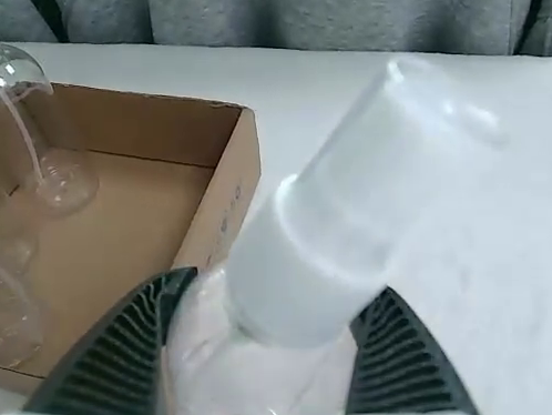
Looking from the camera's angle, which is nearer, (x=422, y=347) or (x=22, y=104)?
(x=422, y=347)

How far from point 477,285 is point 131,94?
21.7 cm

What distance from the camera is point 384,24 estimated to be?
38.0cm

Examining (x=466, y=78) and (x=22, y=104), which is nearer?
(x=22, y=104)

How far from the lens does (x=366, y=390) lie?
0.091 metres

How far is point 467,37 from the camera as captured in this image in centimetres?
37.6

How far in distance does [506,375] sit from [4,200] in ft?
0.954

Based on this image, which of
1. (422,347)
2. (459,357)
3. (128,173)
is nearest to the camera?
(422,347)

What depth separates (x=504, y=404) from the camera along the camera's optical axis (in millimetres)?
215

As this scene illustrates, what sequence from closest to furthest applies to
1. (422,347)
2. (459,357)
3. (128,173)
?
(422,347)
(459,357)
(128,173)

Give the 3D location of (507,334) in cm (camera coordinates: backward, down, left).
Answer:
(-23.5, 5.9, -10.8)

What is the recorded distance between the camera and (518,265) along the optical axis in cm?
25.9

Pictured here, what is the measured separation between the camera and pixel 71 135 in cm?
30.5

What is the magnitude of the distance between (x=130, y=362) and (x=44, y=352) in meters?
0.181

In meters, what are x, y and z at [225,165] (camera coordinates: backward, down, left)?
(-0.250, -0.021, 0.025)

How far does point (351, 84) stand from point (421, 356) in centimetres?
30.3

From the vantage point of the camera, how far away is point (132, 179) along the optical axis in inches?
12.82

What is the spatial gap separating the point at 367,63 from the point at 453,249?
0.596 ft

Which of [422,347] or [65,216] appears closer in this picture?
[422,347]

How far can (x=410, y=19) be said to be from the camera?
1.227 feet

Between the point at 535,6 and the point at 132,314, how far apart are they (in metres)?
0.371

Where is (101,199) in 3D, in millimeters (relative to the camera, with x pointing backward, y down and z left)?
(-317, -5, 111)

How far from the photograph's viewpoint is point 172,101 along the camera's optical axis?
287 mm
